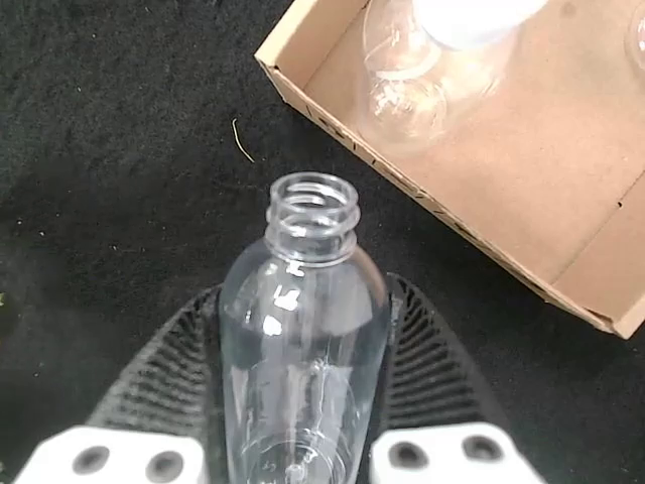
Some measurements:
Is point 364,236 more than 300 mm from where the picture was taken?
no

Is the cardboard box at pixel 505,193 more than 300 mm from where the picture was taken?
no

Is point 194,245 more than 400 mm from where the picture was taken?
no

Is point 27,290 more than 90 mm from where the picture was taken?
yes

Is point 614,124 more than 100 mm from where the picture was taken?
yes

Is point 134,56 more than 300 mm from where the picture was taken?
no

